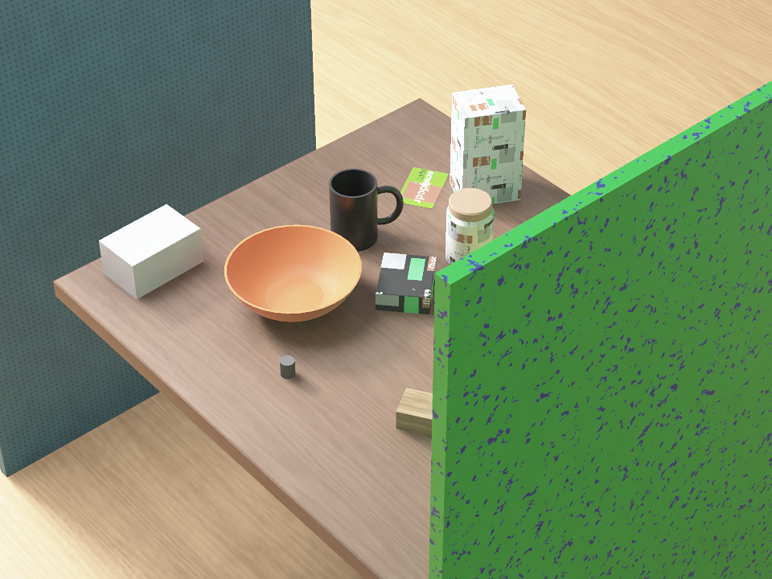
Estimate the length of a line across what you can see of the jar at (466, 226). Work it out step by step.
Real size ≈ 6.2 cm
Edge pixels: (446, 226), (493, 226)
Size in the image = 493 - 446 = 47 px
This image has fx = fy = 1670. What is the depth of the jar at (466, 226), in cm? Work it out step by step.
Depth = focal length * real size / size in the image = 1670 * 6.2 / 47 = 220.3 cm
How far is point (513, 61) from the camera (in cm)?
377.4
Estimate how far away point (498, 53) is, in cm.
379.9
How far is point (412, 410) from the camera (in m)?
2.032
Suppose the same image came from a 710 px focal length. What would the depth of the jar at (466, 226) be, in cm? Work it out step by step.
Depth = focal length * real size / size in the image = 710 * 6.2 / 47 = 93.7 cm
